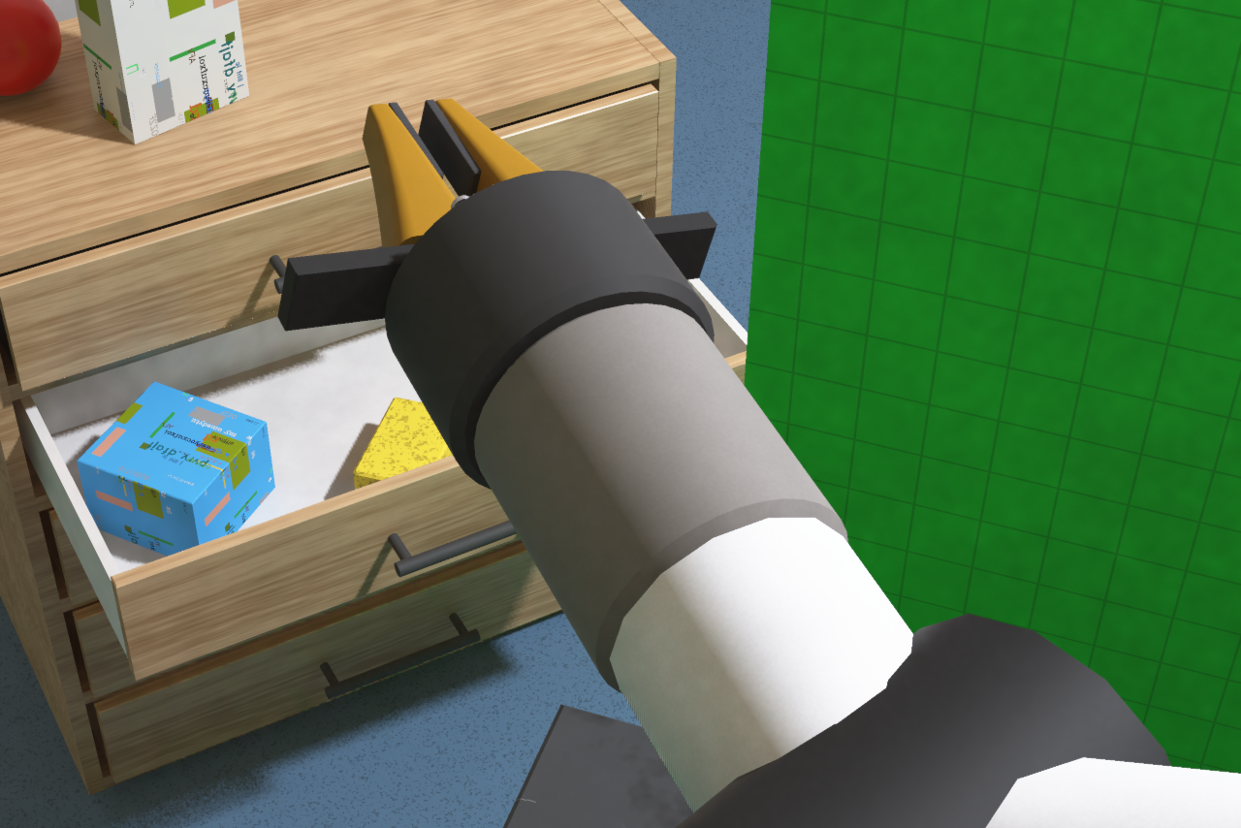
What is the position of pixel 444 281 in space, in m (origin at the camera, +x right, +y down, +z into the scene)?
(-0.038, -0.029, 0.465)

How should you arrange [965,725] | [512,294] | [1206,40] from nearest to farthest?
[965,725], [512,294], [1206,40]

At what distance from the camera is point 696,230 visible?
20.37 inches

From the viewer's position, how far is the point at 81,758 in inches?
70.77

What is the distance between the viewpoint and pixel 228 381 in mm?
1693

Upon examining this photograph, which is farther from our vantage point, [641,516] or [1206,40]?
[1206,40]

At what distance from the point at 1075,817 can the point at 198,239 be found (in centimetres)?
122.6

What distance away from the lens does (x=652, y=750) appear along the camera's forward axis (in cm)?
77.6

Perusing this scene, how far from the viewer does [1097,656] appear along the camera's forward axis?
3.594 feet

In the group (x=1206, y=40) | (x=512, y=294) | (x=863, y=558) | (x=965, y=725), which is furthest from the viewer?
(x=863, y=558)

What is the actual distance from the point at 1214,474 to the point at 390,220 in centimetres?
59.9

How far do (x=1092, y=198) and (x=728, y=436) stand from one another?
20.85 inches

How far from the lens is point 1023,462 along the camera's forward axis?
1.03 metres

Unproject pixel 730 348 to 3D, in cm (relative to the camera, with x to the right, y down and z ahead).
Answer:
(8.4, -5.0, 164.6)

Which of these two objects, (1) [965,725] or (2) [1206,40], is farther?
(2) [1206,40]

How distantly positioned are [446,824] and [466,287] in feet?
4.62

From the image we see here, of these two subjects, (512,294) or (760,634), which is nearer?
(760,634)

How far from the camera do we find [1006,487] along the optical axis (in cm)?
104.1

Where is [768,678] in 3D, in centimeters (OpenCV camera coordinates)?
(2.7, 4.8, 39.3)

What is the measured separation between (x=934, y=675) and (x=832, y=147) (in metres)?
0.58

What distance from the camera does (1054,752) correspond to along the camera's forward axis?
0.37 metres

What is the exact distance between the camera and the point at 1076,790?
1.189 ft

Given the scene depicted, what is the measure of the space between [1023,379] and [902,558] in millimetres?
143
